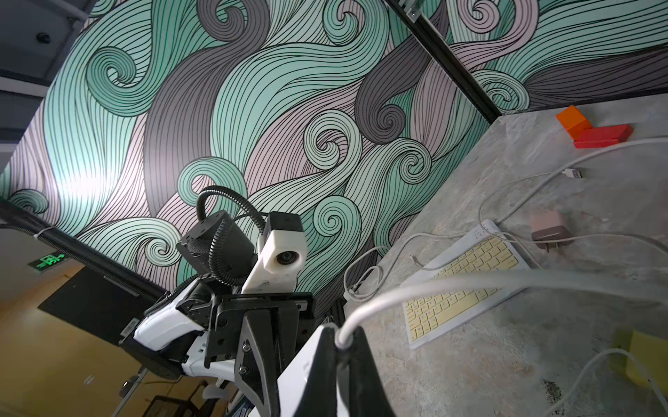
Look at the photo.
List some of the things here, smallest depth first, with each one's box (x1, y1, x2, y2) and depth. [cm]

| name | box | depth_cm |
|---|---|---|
| pink power adapter | [530, 210, 573, 252] | 35.0 |
| red block | [579, 124, 633, 143] | 37.1 |
| orange block | [556, 105, 593, 141] | 40.7 |
| white keyboard | [400, 220, 530, 349] | 44.6 |

